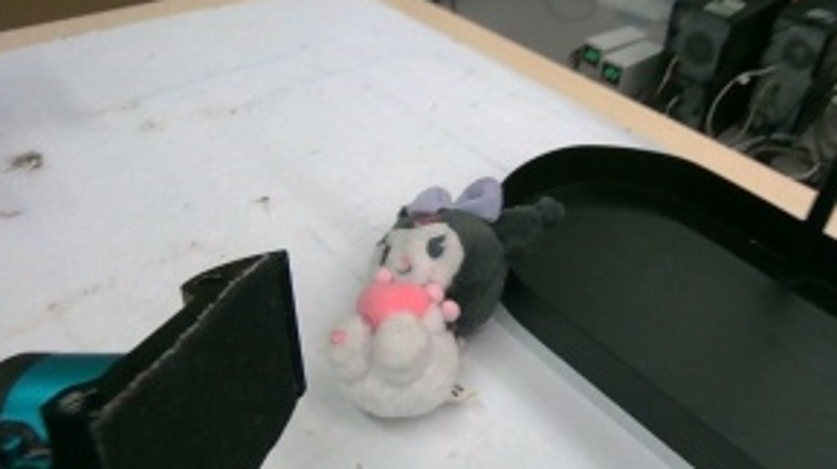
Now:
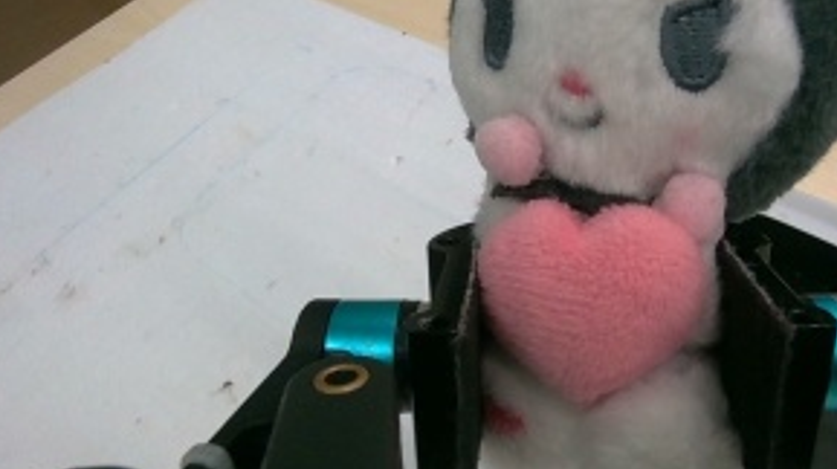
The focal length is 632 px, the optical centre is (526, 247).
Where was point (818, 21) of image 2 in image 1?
moved
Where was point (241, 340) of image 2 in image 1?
[283, 177]
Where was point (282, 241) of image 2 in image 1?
[330, 130]
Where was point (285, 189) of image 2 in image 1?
[340, 103]
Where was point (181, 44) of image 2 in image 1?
[277, 9]
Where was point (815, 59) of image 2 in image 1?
moved
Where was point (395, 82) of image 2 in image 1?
[441, 64]
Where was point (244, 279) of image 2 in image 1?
[294, 145]
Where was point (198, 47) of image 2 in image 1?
[291, 14]
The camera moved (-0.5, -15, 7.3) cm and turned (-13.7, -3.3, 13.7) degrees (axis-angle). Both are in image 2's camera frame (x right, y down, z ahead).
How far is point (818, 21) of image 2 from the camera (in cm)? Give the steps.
Match in image 1: it moved, so can't triangulate
Depth by eye ≈ 7.3 cm
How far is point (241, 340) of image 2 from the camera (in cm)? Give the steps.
Match in image 1: (283, 177)
Lens distortion: small
Corrected for the turn = (283, 177) rotated by (13.7, 3.3, -13.7) degrees = (286, 80)
Shift in y = 80 - 340 = -260 px
Pixels from centre = 80 - 247 = -167 px
Depth = (focal length * move down - pixels from centre * move ahead) / shift = (632 * (-15) - (-167) * 7.3) / (-260) = (-9480 - (-1219.1)) / (-260) = -8260.9 / (-260) = 31.8 cm
